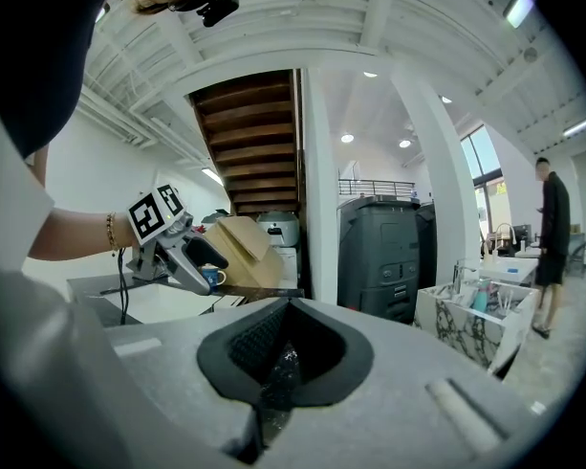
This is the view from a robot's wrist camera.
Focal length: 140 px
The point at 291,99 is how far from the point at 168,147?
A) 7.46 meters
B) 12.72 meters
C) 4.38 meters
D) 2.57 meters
D
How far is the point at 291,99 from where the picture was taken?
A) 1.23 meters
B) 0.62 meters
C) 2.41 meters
A
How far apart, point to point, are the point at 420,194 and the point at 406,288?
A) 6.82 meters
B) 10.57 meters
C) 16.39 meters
A
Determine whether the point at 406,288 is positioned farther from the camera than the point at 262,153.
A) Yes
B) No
B
